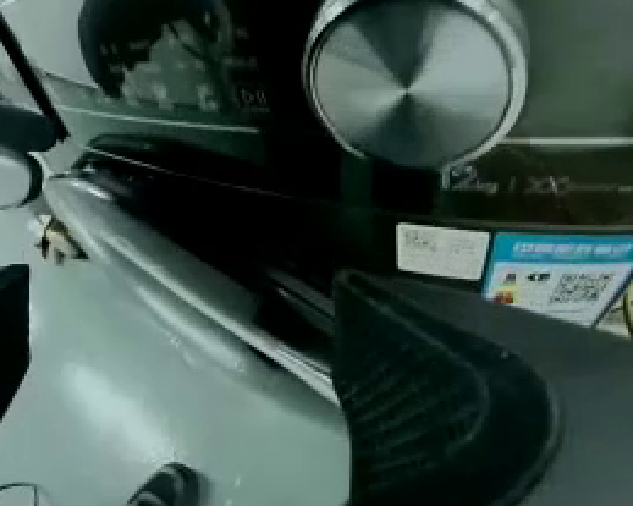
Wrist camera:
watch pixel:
No watch in this image.
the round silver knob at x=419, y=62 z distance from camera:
3.8 inches.
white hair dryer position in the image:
White hair dryer not visible.
